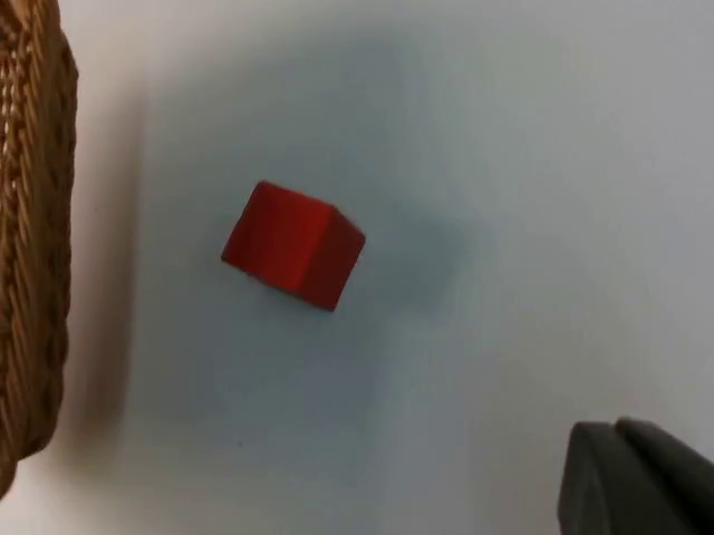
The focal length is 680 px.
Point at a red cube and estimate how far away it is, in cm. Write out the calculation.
Position in the image: (291, 240)
Endpoints: (241, 218), (351, 268)
Apparent size = √((351 - 241)² + (268 - 218)²) = 121 px
True size ≈ 6.5 cm
Depth = focal length · true size / apparent size = 680 · 6.5 / 121 = 36.5 cm
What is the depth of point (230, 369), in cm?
39.1
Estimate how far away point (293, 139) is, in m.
0.420
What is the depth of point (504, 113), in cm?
37.7
